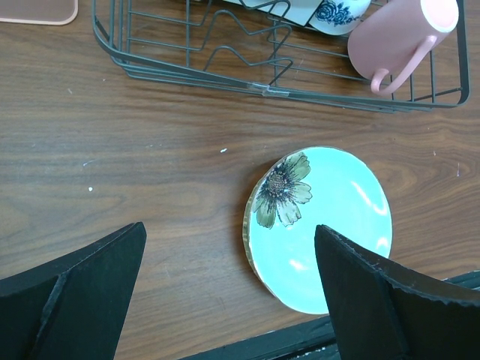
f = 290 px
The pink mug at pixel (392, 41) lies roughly three hundred twenty-five millimetres from the fingertips.
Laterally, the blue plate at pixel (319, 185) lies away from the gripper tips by one hundred three millimetres right.
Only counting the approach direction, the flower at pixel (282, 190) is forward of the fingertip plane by one hundred forty-four millimetres.
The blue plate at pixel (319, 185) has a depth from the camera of three hundred sixty-eight millimetres.
